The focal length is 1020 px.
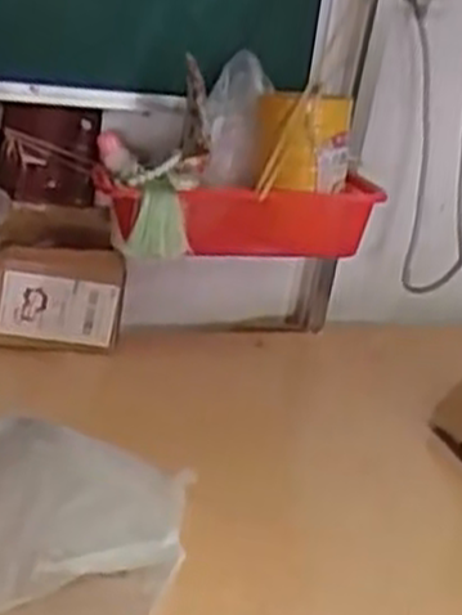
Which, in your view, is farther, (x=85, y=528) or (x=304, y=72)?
(x=304, y=72)

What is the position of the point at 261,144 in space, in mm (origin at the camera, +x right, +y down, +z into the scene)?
(33, -174, 1099)

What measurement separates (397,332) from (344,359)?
19.1cm

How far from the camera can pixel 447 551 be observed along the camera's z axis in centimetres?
106.1

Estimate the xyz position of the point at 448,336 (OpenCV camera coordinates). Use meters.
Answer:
(0.294, 0.039, 1.379)

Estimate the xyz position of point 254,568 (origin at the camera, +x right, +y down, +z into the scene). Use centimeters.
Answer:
(2.6, 29.4, 114.0)

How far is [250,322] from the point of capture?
143.4 centimetres

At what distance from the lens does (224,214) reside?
3.578ft

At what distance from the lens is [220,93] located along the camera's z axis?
3.746 ft

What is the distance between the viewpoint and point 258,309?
1445 mm

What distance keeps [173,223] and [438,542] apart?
1.437 ft

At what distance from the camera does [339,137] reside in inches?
43.32

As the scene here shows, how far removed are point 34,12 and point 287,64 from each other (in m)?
0.403

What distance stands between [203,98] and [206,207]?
0.390 feet

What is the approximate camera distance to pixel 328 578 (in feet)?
3.660

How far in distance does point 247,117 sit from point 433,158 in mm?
309

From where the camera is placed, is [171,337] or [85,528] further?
[171,337]

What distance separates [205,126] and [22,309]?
0.298 meters

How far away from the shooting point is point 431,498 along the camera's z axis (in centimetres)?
111.3

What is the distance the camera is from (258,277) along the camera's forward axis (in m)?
1.385
